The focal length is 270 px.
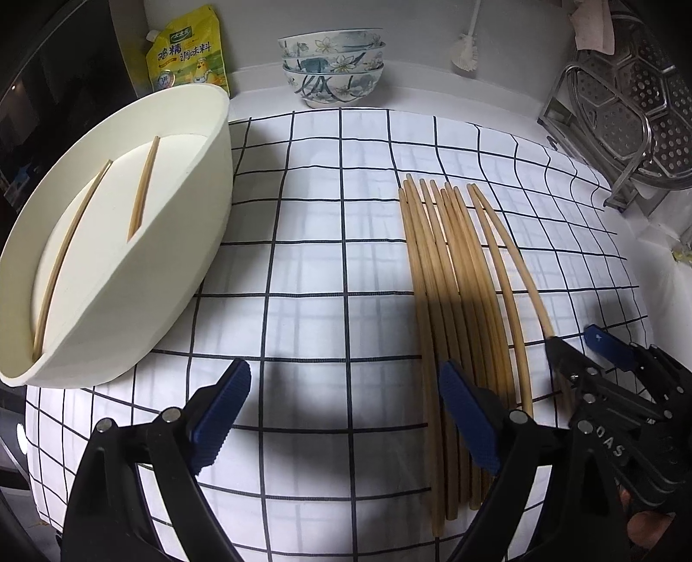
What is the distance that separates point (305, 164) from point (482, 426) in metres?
0.222

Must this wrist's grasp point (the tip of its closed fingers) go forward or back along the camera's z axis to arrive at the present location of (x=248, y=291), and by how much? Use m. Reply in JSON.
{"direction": "forward", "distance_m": 0.027}

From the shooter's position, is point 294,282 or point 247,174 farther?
point 247,174

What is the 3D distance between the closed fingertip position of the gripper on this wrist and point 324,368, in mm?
17

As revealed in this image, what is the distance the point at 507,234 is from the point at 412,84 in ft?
0.995

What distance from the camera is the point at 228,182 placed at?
0.152 metres

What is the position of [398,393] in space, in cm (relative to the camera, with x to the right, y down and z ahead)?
(2.9, 5.6, 13.5)

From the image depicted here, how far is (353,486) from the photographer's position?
0.363 feet

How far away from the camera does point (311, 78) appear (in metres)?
0.207

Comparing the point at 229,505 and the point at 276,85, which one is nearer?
the point at 229,505

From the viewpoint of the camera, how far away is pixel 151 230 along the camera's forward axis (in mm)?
83

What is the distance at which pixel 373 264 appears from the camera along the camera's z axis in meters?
0.169

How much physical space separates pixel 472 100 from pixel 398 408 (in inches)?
18.09

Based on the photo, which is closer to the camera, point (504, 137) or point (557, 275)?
point (557, 275)

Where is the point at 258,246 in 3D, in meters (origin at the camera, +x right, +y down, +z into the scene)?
(-0.059, -0.030, 0.172)

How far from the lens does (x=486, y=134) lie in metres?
0.213

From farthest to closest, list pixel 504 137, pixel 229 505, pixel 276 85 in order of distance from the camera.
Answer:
pixel 276 85 → pixel 504 137 → pixel 229 505

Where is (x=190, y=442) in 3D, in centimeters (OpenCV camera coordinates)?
(-4.8, 4.6, 6.1)

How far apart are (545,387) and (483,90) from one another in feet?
1.454

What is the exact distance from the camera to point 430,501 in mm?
106

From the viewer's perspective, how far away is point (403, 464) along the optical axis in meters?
0.117

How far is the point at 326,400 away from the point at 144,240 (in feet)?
0.380

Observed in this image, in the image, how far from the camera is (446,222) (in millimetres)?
185

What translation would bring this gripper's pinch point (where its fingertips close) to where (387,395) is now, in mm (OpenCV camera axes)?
(23, 22, 4)

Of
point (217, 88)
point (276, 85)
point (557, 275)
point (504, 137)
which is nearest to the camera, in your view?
point (217, 88)

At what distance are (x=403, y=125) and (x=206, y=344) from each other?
252 millimetres

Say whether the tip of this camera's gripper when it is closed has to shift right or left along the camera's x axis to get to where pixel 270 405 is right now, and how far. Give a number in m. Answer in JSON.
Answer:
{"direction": "left", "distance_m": 0.040}
